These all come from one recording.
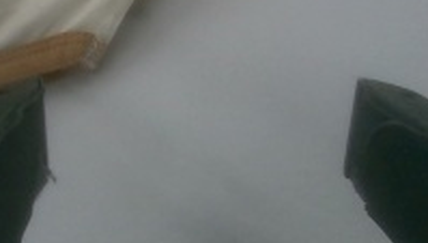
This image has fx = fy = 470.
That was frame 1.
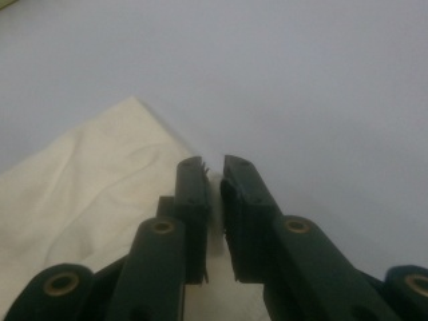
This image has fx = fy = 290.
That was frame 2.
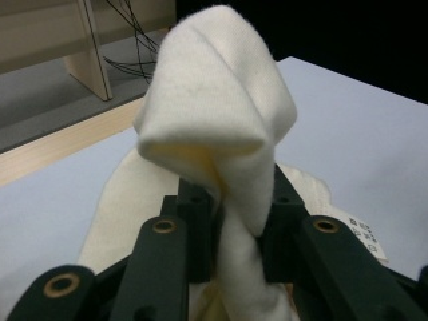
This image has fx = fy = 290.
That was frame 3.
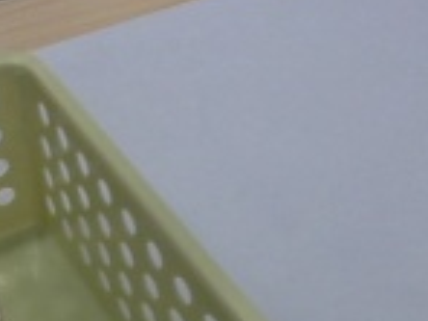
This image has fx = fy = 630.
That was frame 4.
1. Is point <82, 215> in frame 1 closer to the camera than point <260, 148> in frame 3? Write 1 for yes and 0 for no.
0
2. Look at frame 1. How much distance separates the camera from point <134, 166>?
Around 6.2 in.
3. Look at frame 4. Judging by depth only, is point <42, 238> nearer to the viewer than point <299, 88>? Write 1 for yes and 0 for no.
1
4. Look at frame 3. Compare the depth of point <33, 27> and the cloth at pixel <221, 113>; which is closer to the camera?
The cloth at pixel <221, 113>.
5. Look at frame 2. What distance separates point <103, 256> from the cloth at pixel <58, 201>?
Around 2.2 in.
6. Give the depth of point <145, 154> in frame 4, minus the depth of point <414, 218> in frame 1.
9.3 in.
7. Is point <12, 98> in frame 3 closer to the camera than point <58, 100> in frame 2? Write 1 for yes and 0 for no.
0
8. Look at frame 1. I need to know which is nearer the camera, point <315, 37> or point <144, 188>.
Point <144, 188>.
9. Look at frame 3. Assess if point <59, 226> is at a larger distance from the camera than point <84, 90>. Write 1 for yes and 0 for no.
0
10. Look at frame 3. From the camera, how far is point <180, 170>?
Around 3.1 in.
